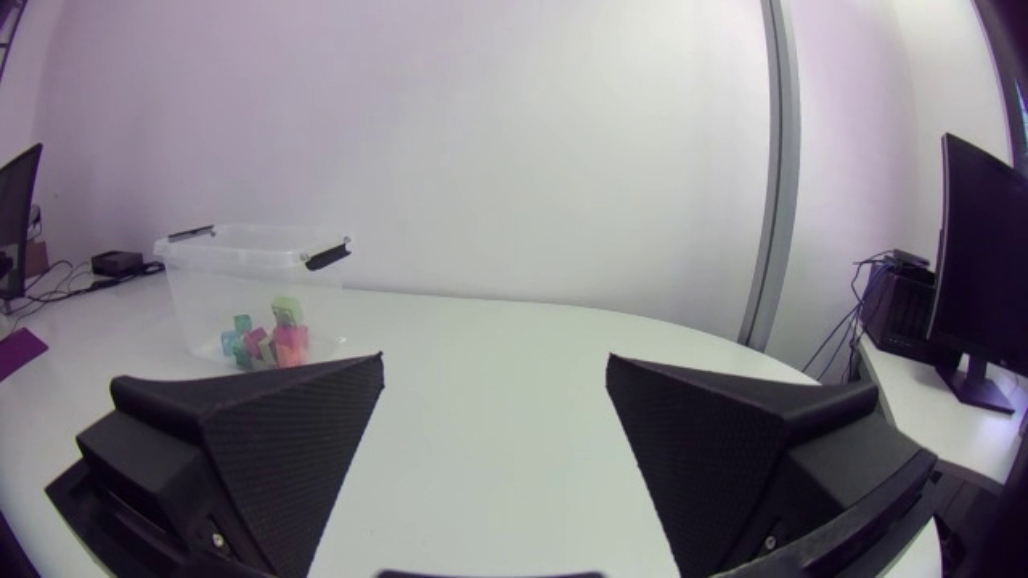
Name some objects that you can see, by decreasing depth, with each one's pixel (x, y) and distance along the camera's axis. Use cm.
- red cube: [296, 337], 39.1 cm
- red cube: [288, 357], 38.8 cm
- red cube: [251, 341], 38.6 cm
- green cube: [286, 310], 37.4 cm
- clear plastic bin: [241, 294], 36.2 cm

